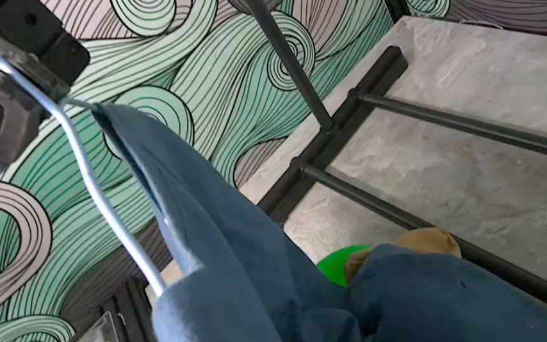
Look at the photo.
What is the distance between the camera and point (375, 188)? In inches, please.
approx. 25.4 in

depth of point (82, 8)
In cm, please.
approx. 63.1 cm

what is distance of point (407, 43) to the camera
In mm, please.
approx. 815 mm

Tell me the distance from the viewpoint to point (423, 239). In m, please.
approx. 0.435 m

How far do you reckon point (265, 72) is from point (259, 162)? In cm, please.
approx. 17.3 cm

